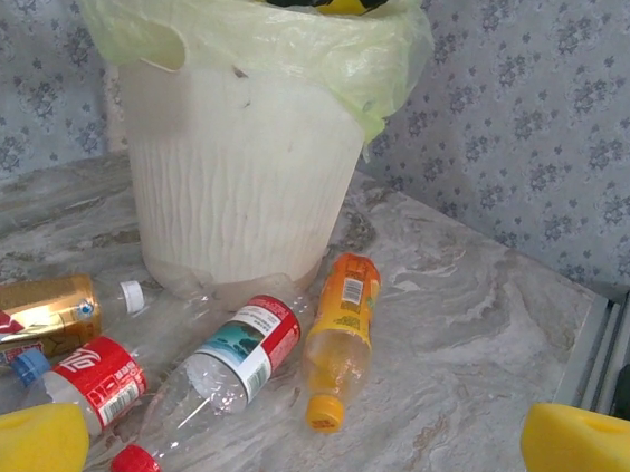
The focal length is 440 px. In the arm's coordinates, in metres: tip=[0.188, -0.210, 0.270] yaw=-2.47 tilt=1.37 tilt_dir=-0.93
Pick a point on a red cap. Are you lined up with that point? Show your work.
Red cap: at (133, 469)
Spot straight below the gripper: below the image
Error right in the image ≈ -0.076 m
Error up in the image ≈ 0.094 m
Image right, in the arm's axes = (cos(yaw), sin(yaw)) = (cos(-2.47), sin(-2.47)) = (-0.783, -0.622)
Image up, in the arm's axes = (-sin(yaw), cos(yaw)) = (0.622, -0.783)
Move = error right · image right + error up · image up = -0.076 · (-0.783, -0.622) + 0.094 · (0.622, -0.783) = (0.118, -0.026) m
New position = tip + move = (0.188, -0.210) + (0.118, -0.026) = (0.306, -0.236) m
Distance to move = √(0.118² + (-0.026)²) = 0.121 m
Lined up (within 0.02 m)? 0.121 ≥ 0.02, so no
